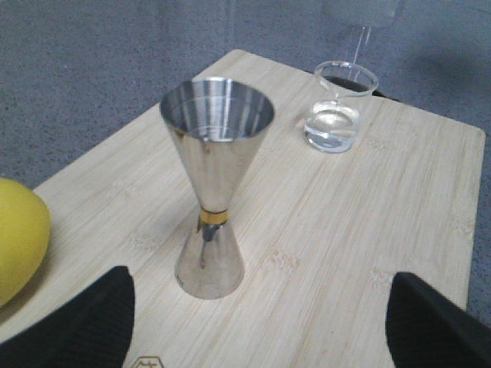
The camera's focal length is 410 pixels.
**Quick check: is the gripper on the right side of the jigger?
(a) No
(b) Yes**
(b) Yes

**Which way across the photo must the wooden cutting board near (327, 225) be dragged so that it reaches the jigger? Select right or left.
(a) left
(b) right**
(a) left

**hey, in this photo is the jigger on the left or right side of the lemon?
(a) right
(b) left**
(a) right

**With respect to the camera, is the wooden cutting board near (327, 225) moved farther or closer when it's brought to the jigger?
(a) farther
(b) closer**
(b) closer

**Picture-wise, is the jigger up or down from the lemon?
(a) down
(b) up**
(b) up

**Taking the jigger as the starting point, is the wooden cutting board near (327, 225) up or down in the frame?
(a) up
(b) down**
(b) down

